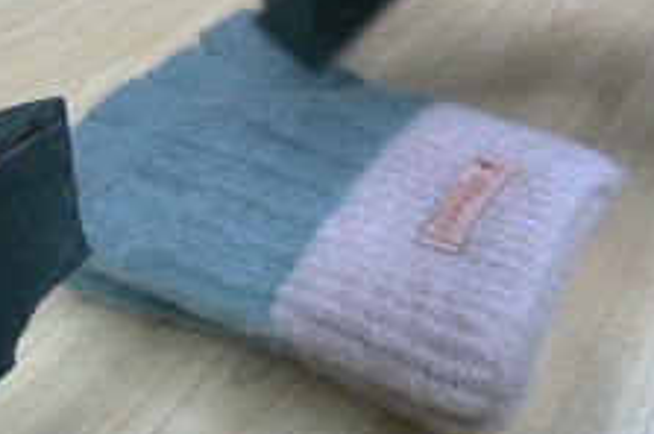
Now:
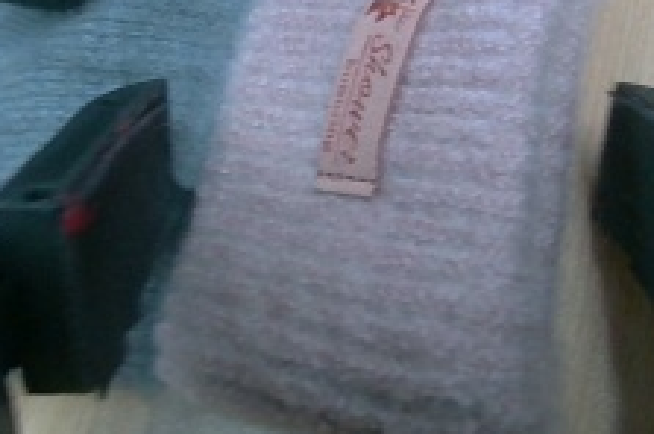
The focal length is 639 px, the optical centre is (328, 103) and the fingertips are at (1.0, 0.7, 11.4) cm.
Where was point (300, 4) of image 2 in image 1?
[430, 145]
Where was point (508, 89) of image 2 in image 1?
[549, 226]
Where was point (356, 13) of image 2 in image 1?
[466, 161]
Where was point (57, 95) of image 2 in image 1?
[236, 136]
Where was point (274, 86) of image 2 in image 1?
[401, 182]
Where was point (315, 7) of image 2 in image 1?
[439, 150]
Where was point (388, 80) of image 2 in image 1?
[482, 199]
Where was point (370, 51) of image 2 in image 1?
[474, 182]
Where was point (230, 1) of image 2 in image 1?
[380, 127]
